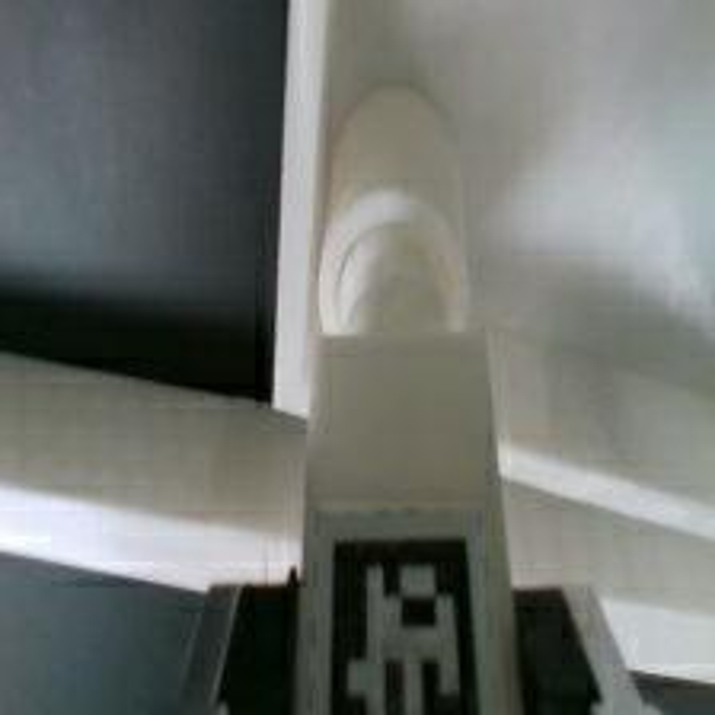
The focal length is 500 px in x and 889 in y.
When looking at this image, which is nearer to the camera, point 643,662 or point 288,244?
point 288,244

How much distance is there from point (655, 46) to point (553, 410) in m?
0.057

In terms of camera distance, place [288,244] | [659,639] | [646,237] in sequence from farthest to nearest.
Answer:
1. [659,639]
2. [646,237]
3. [288,244]

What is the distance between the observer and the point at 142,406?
163 mm

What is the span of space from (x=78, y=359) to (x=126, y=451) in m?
0.029

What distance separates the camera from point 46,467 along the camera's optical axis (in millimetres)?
150

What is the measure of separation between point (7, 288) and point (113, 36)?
2.67 inches

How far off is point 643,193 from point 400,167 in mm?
71

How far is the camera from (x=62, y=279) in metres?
0.154

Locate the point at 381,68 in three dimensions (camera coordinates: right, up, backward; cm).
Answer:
(0.4, 3.7, -11.8)

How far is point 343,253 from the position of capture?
9.8 centimetres

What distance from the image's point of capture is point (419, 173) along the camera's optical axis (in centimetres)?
9.5

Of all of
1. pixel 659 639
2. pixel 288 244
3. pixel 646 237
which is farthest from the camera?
pixel 659 639

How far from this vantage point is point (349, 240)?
0.317 feet

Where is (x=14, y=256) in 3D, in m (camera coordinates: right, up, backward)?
(-0.105, 0.016, -0.152)

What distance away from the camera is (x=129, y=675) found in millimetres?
249

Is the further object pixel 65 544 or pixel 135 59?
pixel 65 544

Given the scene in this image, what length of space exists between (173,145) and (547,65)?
0.309 ft

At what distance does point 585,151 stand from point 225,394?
11.5 centimetres

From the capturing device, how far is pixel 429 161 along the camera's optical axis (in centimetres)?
9.8

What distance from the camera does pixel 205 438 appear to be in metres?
0.160

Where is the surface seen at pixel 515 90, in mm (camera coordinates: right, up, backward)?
(36, 35, -119)

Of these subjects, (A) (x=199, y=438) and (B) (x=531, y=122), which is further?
(A) (x=199, y=438)
